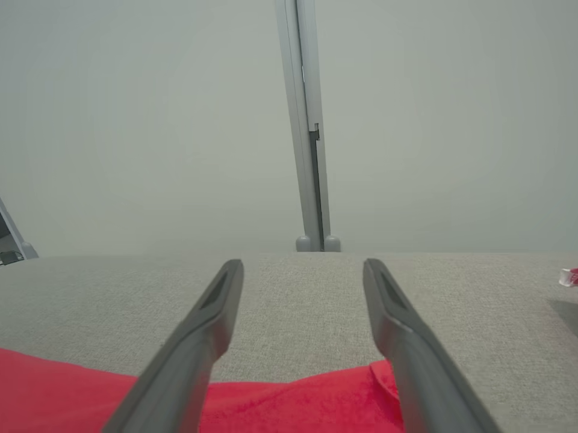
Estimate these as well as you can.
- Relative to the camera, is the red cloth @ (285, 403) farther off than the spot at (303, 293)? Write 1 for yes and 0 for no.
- 0
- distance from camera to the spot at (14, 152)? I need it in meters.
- about 0.852 m
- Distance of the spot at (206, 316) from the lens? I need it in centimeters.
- about 7.8 cm
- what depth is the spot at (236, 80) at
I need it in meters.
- about 0.645 m
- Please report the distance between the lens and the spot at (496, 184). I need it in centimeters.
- about 58.8 cm
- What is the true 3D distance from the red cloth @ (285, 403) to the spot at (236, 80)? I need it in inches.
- about 24.6 in
